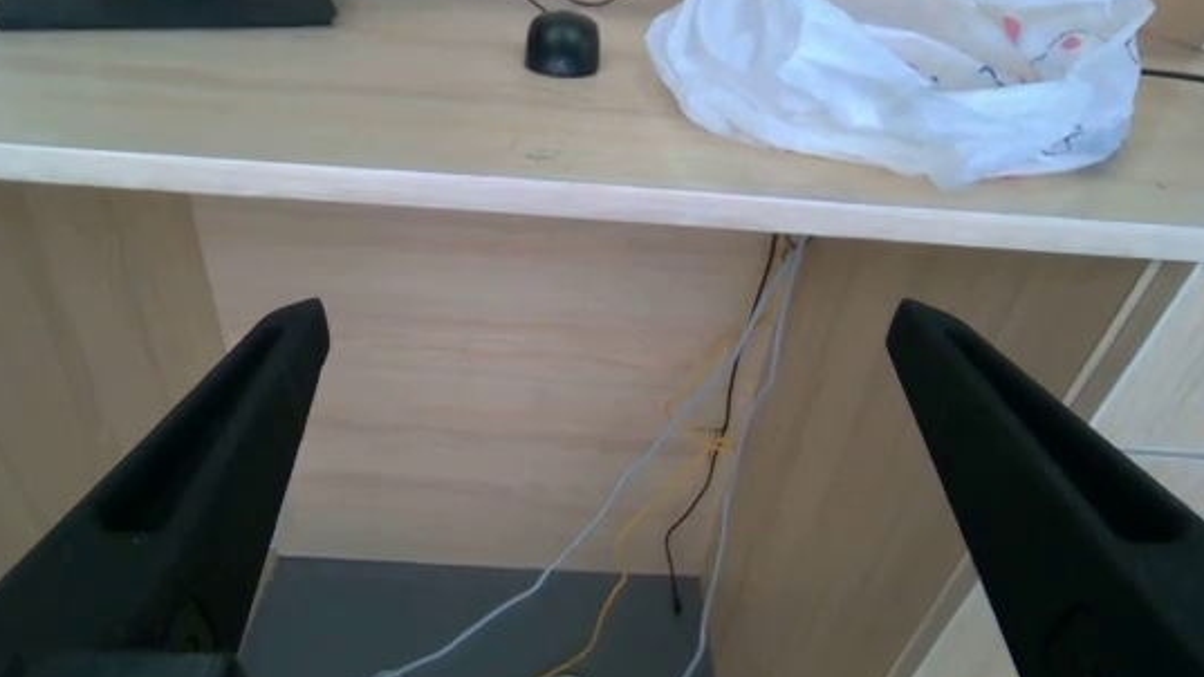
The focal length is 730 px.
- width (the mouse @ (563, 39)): 4.9 cm.
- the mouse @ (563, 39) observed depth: 49.0 cm.
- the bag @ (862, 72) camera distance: 32.9 cm.
